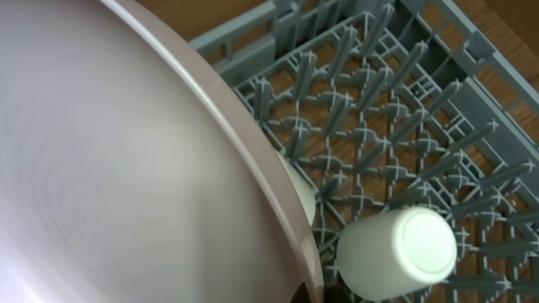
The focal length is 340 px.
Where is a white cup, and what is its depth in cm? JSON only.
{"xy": [398, 249], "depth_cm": 24.5}
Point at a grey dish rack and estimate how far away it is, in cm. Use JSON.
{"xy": [356, 81], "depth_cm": 41.0}
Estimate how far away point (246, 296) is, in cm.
11.1
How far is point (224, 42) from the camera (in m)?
0.299
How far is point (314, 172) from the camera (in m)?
0.376
